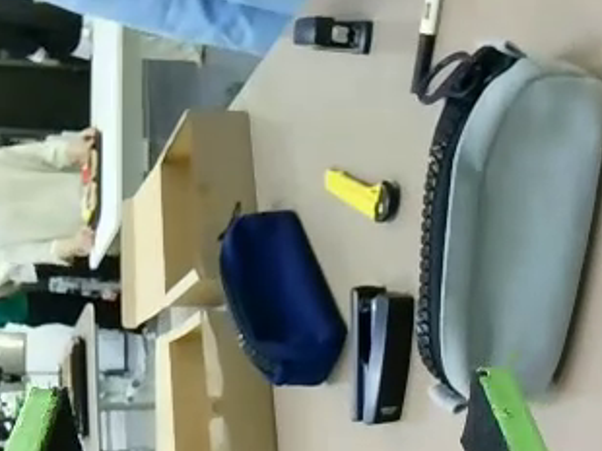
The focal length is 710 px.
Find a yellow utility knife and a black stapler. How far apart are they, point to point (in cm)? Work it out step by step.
Yellow utility knife: pixel (375, 201), depth ≈ 60.6 cm
Black stapler: pixel (379, 313), depth ≈ 58.1 cm
Gap across the image ≈ 9.5 cm
Depth gap = 60.6 − 58.1 = 2.5 cm
Total distance = √(gap across the image² + depth gap²) = √(9.5² + 2.5²) = 9.8 cm
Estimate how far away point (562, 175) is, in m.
0.37
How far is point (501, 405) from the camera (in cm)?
11.8
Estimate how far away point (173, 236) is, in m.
1.08
